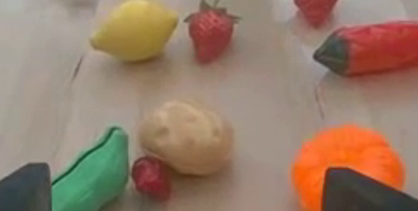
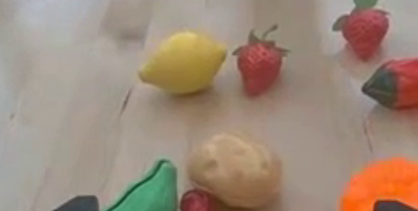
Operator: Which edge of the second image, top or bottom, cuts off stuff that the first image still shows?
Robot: bottom
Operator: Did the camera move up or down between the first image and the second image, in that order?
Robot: up
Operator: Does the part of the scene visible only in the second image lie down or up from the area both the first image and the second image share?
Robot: up
